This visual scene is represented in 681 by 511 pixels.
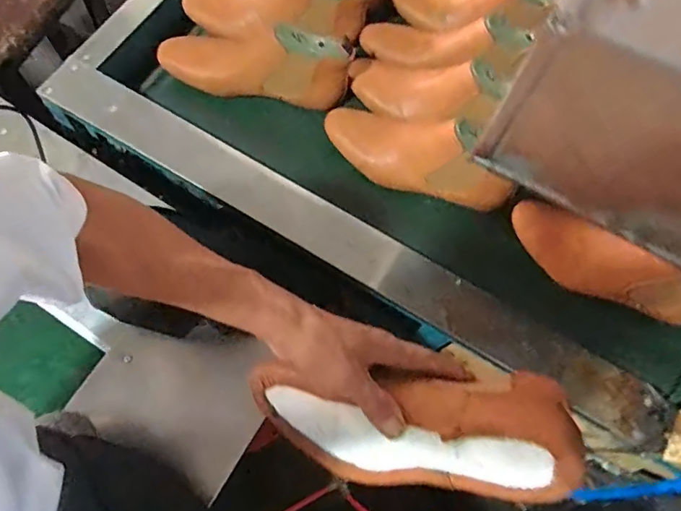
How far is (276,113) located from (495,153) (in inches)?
20.10

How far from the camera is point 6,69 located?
3.653 feet

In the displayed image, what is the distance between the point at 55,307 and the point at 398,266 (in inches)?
18.28

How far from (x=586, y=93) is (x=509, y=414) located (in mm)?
262

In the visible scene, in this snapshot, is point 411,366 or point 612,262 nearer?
point 411,366

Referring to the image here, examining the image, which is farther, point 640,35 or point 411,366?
point 411,366

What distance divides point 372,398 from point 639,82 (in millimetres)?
289

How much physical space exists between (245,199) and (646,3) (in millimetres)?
594

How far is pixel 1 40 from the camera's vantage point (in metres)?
1.056

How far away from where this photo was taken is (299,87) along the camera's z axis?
76.9 cm

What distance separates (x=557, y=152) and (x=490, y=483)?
275mm

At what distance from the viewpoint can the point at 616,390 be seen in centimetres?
70.1

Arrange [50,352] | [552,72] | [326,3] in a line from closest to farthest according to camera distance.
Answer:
[552,72] → [50,352] → [326,3]

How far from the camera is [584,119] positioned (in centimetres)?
30.1

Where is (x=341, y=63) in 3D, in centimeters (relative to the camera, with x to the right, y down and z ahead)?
(0.0, -28.3, 75.0)

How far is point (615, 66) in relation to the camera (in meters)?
0.261

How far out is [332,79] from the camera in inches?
30.21

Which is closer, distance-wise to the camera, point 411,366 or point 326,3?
point 411,366

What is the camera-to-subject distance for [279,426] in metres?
0.495

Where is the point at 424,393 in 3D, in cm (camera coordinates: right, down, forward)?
(7.1, 11.9, 45.5)

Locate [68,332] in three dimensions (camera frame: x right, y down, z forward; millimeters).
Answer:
(-372, 104, 684)

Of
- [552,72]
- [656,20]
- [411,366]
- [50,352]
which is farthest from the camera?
[50,352]

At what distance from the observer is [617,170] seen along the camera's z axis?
318 mm
